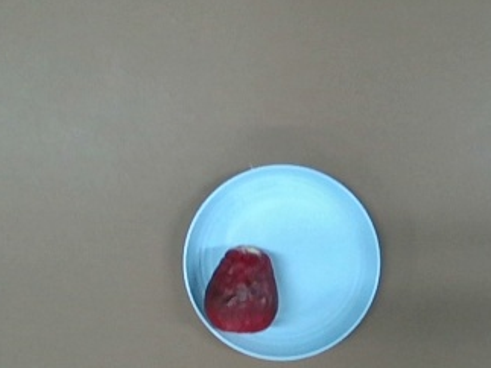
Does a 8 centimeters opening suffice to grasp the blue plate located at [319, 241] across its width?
Nope.
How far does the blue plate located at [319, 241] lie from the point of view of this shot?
About 61.0 centimeters.
